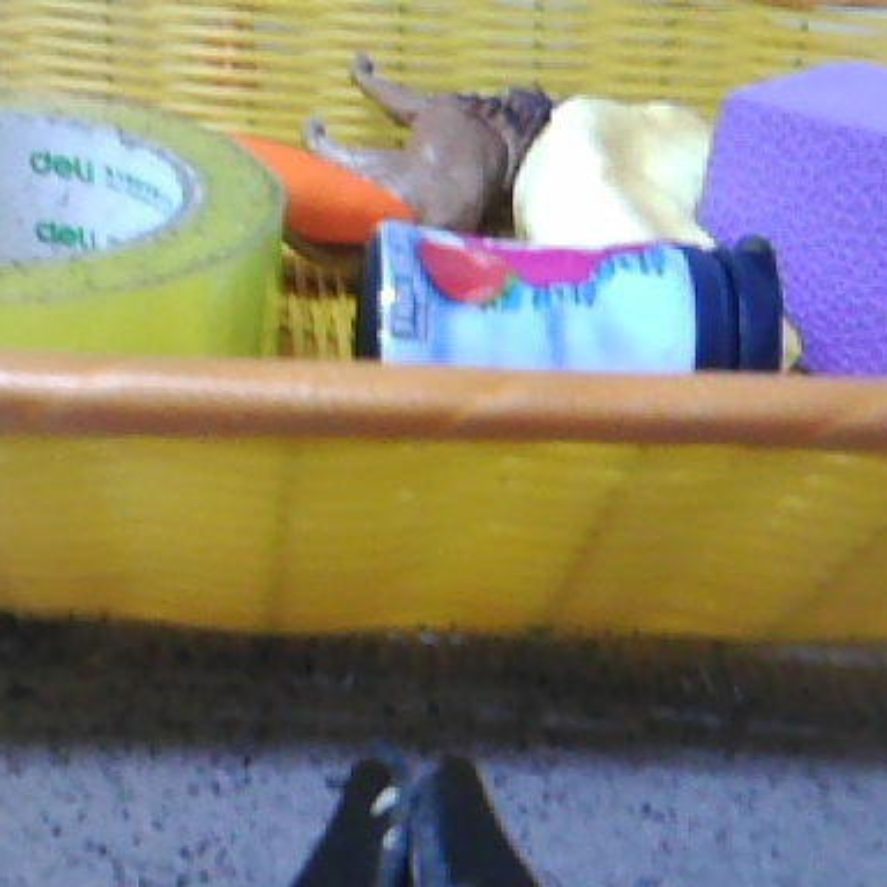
What's the approach distance from the fingertips to the yellow basket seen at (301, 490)? In centimeters, please. No need to be exact. -> ~5 centimetres
how much to move the arm left or right and up or down so it lines up with the carrot seen at (338, 206)
In centimeters, please. No need to be exact. -> left: 2 centimetres, up: 5 centimetres
Checking: how far is the carrot seen at (338, 206) from my camera right now? In centimeters, please. No need to be exact. -> ~29 centimetres
Does the end effector need a leftward or rightward shift to align with the yellow basket? -> left
Would you say the end effector should go up or down, in its camera view, to point directly at the yellow basket? -> up
